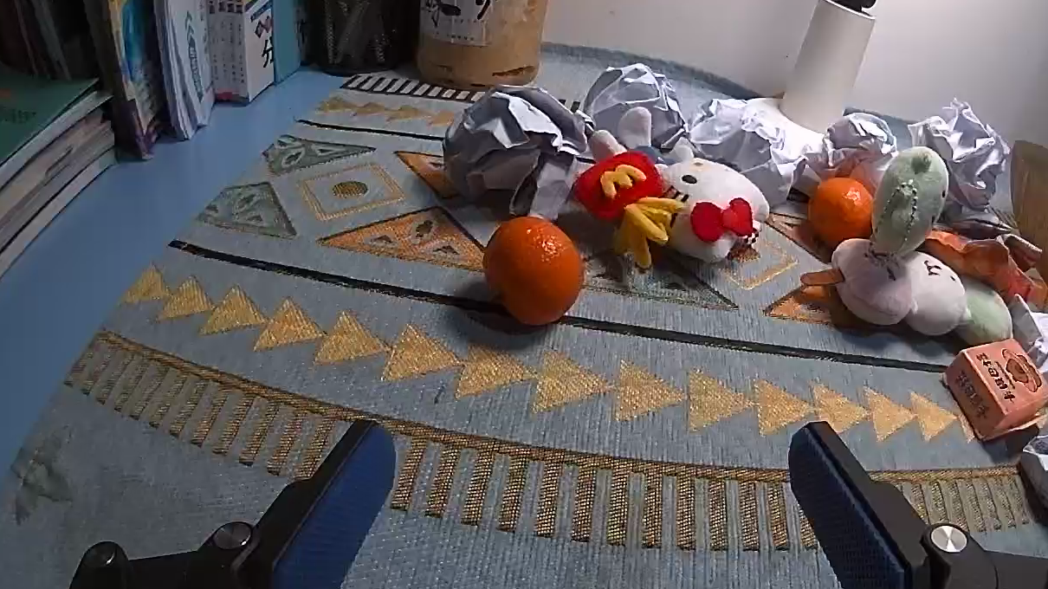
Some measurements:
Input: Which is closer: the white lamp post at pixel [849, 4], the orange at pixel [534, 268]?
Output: The orange
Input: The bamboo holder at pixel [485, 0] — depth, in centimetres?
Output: 31.8 centimetres
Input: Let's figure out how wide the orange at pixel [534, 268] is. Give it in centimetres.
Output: 3.8 centimetres
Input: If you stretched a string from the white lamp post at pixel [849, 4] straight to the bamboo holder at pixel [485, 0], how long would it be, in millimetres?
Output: 258 millimetres
